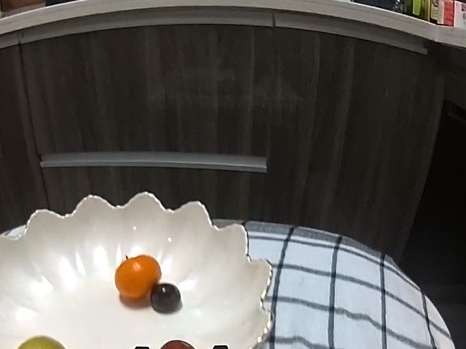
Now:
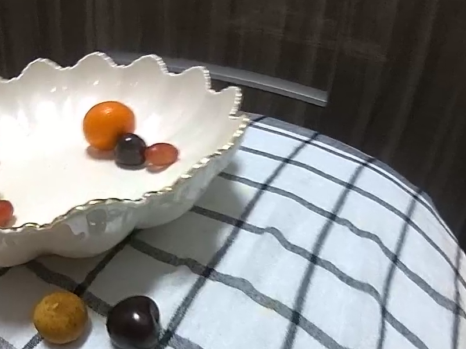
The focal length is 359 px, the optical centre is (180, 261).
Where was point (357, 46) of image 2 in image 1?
[286, 108]
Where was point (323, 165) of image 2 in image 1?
[308, 260]
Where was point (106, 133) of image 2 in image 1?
[141, 286]
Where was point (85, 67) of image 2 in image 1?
[84, 212]
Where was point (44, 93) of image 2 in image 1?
[52, 244]
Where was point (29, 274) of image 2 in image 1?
out of view
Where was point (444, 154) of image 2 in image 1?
[378, 183]
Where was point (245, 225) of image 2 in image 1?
[276, 338]
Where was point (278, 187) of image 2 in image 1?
[285, 296]
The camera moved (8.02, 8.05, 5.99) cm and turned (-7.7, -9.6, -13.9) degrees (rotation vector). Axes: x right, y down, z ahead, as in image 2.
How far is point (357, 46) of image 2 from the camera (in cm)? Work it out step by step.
Same point in image 1: (286, 108)
Lens distortion: too large to triangulate
Depth ≈ 54.9 cm
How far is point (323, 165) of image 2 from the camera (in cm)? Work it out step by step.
Same point in image 1: (308, 260)
Lens distortion: too large to triangulate
Depth ≈ 30.8 cm
